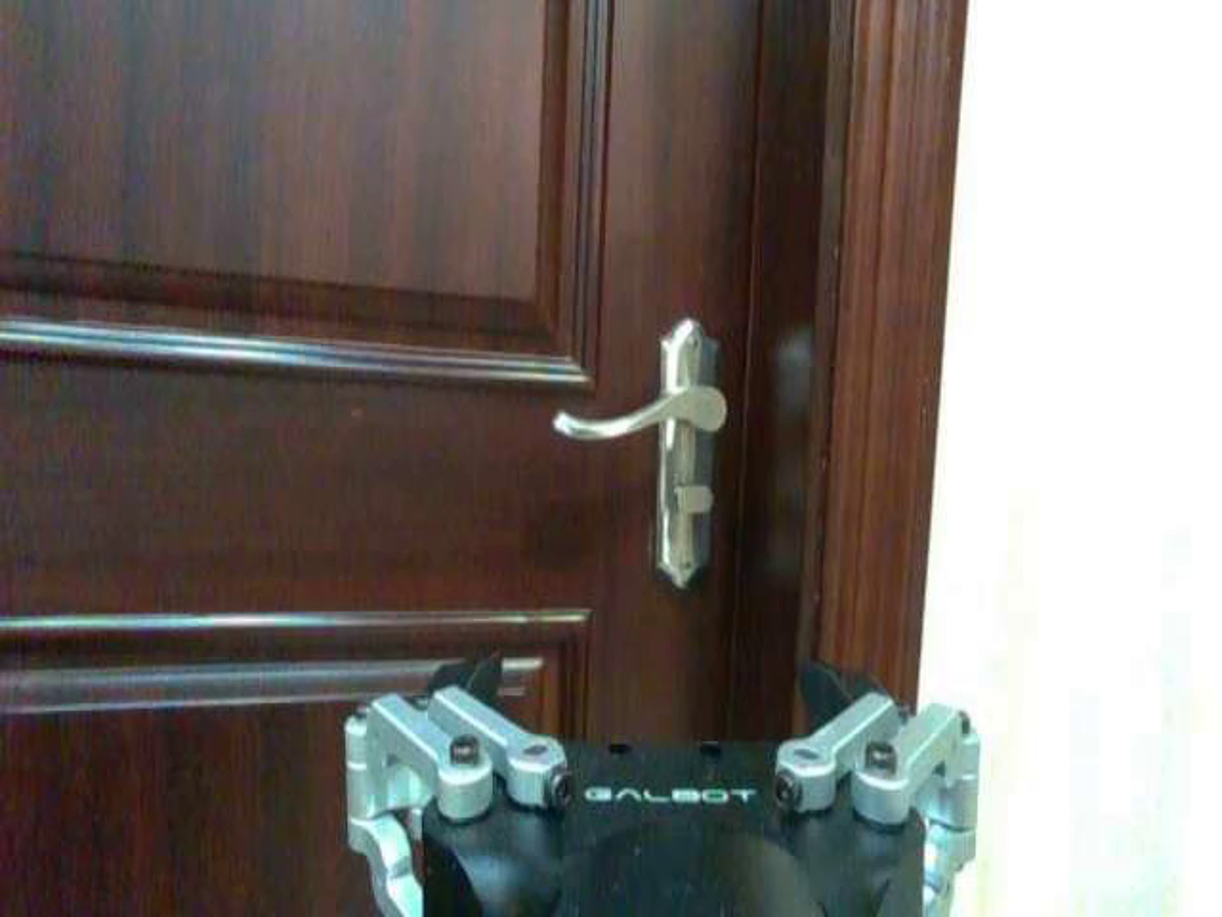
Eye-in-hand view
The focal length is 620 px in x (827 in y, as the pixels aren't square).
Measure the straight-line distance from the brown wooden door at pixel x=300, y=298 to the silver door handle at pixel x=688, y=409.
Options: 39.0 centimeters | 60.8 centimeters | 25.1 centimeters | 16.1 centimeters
25.1 centimeters
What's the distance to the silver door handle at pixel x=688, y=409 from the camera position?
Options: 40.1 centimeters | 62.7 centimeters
40.1 centimeters
